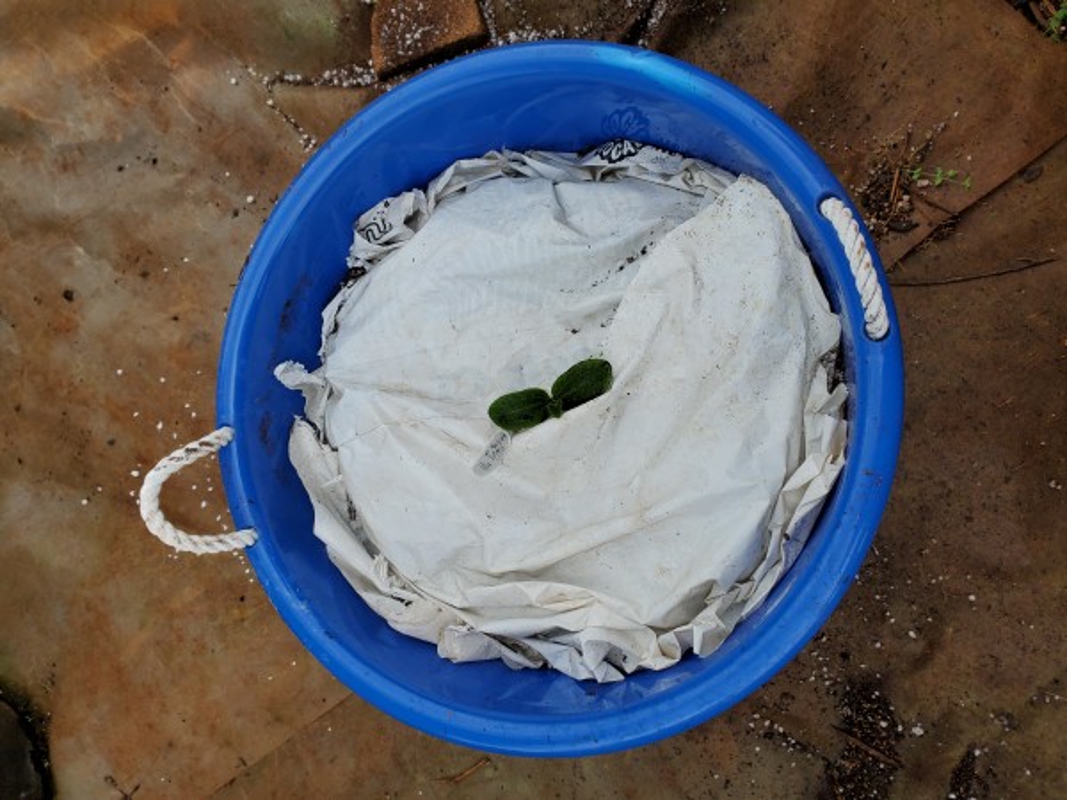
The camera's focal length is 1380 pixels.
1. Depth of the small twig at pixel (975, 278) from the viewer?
approximately 106.0cm
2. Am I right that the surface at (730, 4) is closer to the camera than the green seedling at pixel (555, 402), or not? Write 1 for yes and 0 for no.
0
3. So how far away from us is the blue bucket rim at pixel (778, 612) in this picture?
approximately 87.5cm
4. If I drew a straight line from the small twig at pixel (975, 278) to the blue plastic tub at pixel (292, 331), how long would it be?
approximately 51.7cm
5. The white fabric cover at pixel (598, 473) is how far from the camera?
approximately 91.8cm
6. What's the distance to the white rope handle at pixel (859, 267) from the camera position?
approximately 85.5cm
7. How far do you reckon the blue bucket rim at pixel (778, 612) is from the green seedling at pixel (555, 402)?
approximately 19.4cm
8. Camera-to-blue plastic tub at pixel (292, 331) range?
approximately 99.5cm
